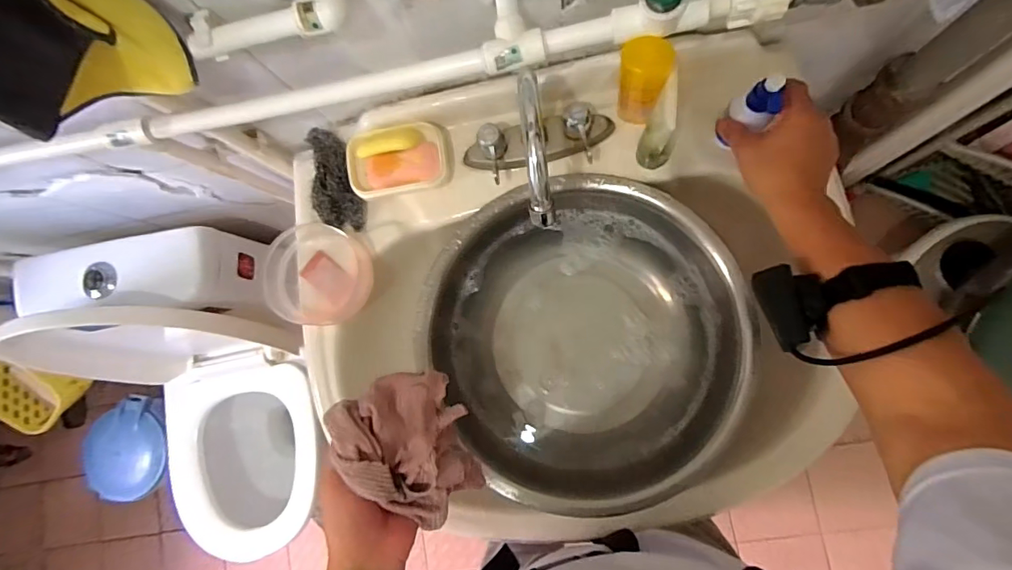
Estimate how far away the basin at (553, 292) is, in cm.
61.5
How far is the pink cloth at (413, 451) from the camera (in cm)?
41.3
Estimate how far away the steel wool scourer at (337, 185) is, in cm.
62.2
